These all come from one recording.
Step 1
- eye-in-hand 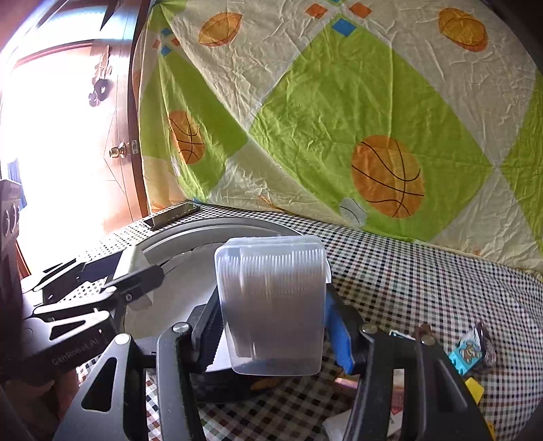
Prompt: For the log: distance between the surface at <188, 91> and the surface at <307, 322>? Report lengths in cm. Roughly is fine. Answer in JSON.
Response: {"answer_cm": 61}

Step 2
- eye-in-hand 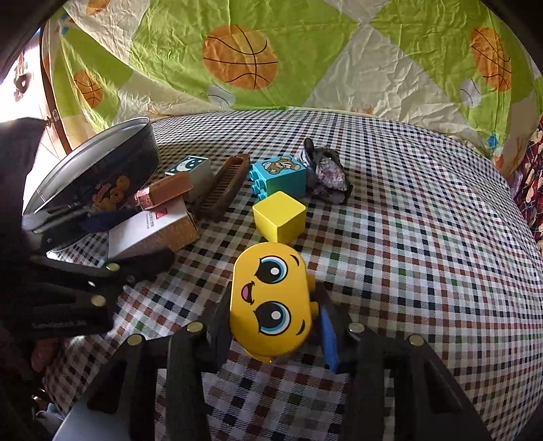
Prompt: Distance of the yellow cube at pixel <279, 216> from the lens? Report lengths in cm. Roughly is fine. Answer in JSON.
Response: {"answer_cm": 14}

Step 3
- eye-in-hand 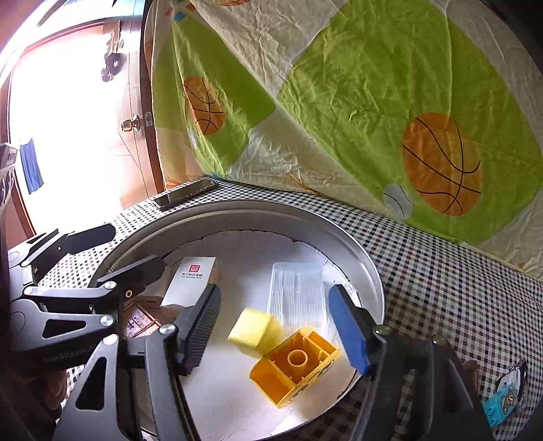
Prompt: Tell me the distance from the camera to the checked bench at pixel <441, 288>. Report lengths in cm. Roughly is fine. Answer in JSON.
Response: {"answer_cm": 20}

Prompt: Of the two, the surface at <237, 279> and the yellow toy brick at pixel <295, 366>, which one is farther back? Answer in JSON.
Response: {"answer": "surface at <237, 279>"}

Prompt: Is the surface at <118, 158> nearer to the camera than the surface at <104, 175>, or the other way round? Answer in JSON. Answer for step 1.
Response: {"answer": "surface at <118, 158>"}

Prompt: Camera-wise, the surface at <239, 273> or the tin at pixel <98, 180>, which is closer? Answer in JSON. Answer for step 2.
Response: {"answer": "surface at <239, 273>"}

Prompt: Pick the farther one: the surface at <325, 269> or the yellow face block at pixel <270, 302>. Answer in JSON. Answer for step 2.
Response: {"answer": "surface at <325, 269>"}

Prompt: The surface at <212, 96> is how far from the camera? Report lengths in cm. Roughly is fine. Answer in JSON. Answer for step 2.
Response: {"answer_cm": 39}

